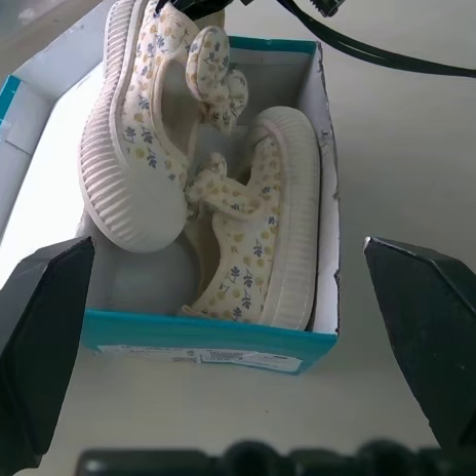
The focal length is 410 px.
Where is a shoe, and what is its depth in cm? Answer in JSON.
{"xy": [169, 81], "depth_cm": 20.5}
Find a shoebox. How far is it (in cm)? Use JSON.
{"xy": [14, 203], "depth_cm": 27.4}
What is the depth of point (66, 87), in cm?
30.7
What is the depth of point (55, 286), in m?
0.07
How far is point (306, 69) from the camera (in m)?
0.27
